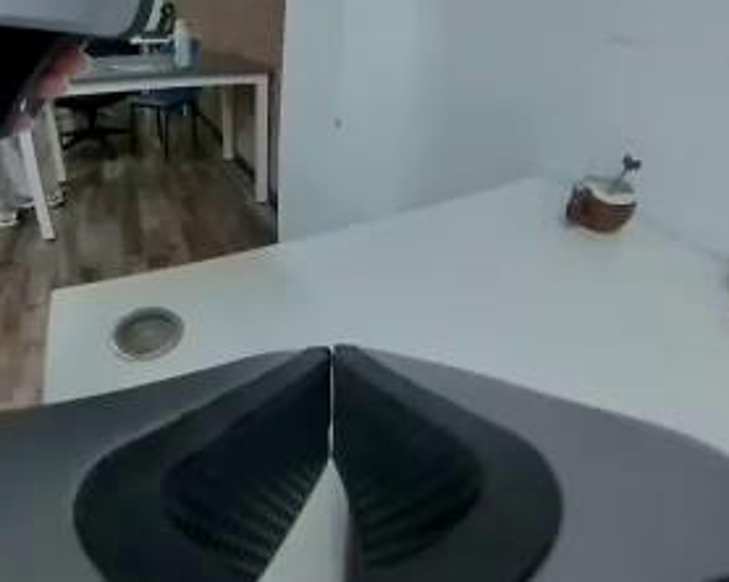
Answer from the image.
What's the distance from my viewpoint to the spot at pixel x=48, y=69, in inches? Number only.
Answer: 4.7
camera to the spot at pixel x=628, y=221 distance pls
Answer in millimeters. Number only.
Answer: 570
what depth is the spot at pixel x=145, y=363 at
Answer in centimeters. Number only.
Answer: 33.0
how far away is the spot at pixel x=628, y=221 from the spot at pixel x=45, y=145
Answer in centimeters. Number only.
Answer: 339.7
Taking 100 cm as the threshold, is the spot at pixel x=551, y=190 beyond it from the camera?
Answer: No.
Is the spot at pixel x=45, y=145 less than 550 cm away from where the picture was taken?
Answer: Yes.
